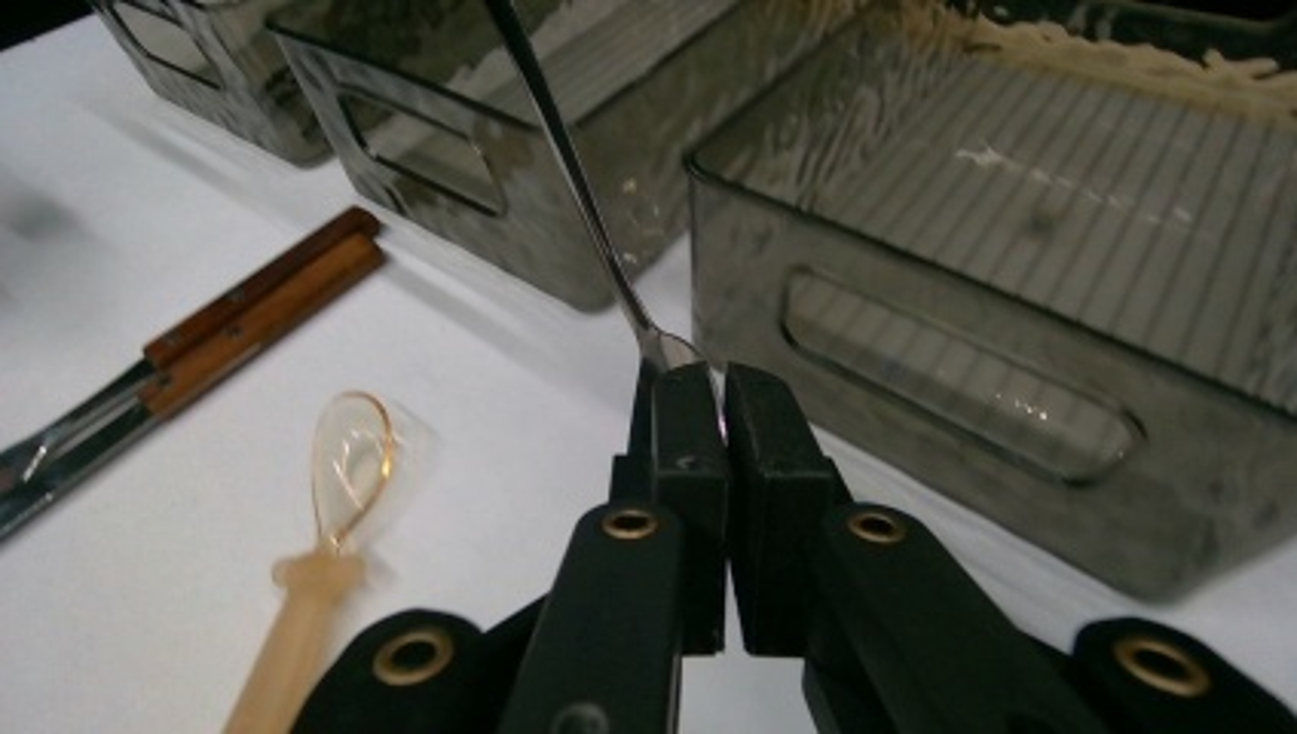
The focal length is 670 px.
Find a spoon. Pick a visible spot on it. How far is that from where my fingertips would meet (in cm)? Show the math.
Where the fingertips would meet: at (700, 406), depth ≈ 11.2 cm
Spoon: at (353, 454), depth ≈ 21.5 cm
Forward = object depth − fingertip depth = 21.5 − 11.2 = 10.3 cm
Right of the fingertips ≈ -10.4 cm
Down from the fingertips ≈ 2.2 cm
Distance = √(forward² + right² + down²) = √(10.3² + (-10.4)² + 2.2²) = 14.8 cm
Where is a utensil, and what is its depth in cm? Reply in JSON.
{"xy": [286, 292], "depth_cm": 25.2}
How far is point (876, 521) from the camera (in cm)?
7.0
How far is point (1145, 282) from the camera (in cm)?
23.2
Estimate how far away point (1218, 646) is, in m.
0.161
